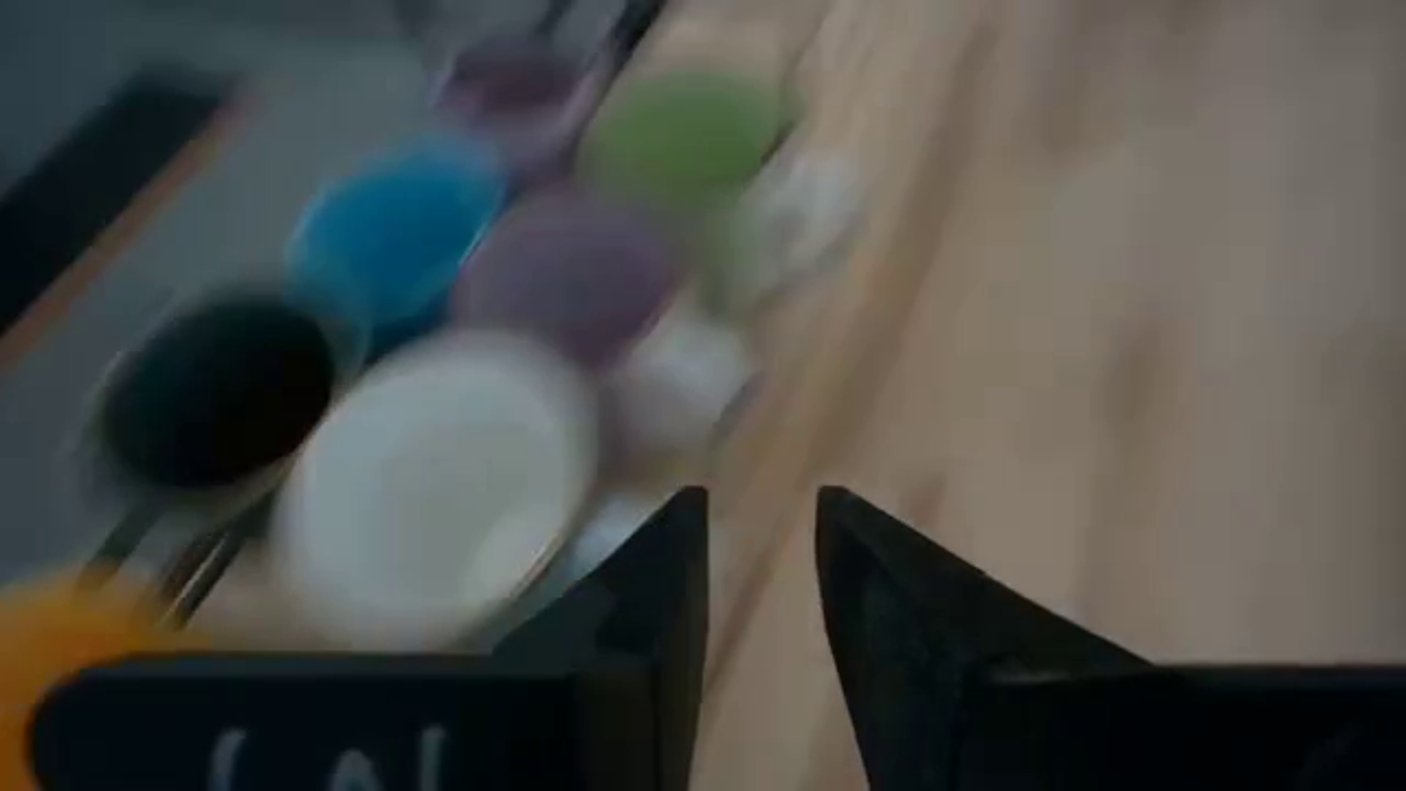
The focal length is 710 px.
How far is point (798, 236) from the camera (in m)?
0.431
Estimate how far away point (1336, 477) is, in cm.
33.0
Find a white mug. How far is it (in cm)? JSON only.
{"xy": [440, 484], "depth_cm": 20.1}
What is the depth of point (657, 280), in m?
0.246
